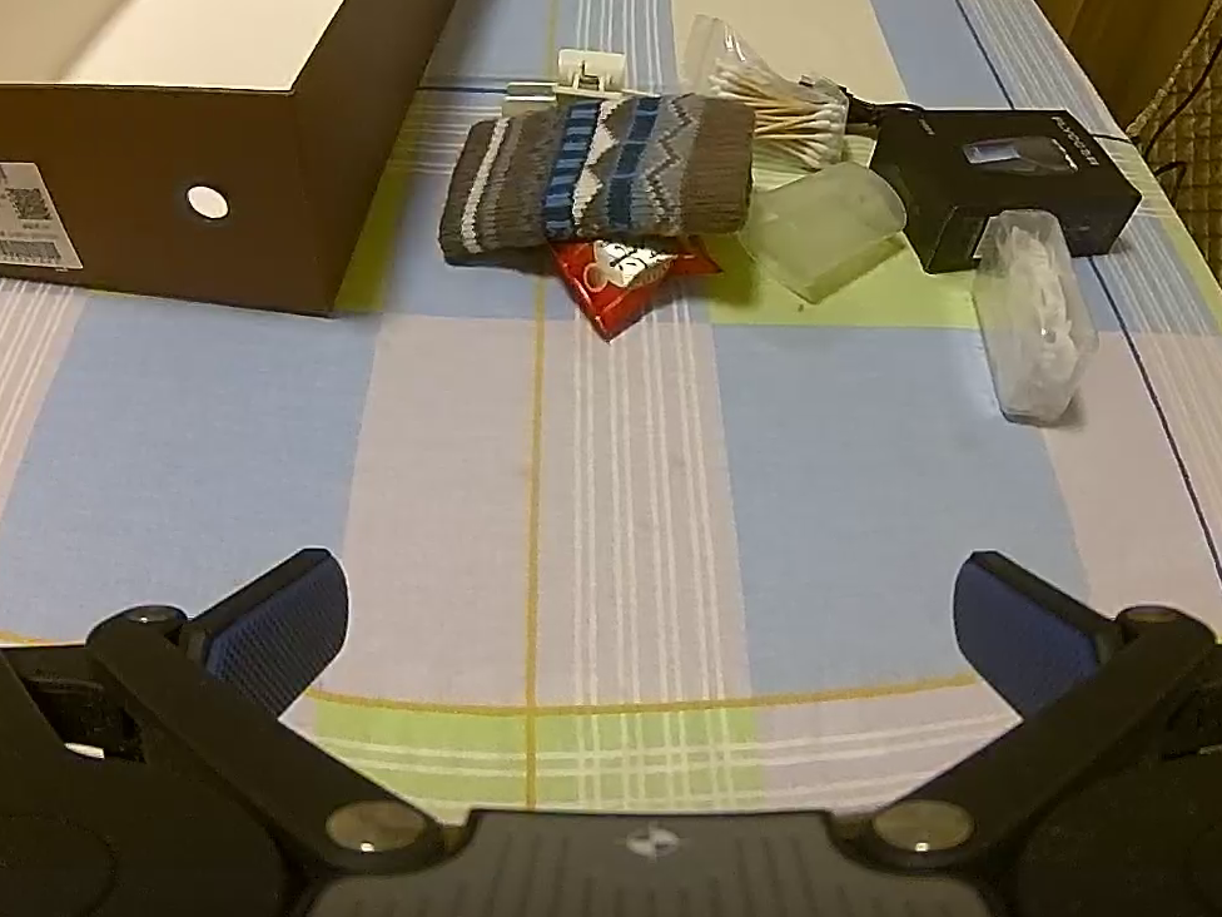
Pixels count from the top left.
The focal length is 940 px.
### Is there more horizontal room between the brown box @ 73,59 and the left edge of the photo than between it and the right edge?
no

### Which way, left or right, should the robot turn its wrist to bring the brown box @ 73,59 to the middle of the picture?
left

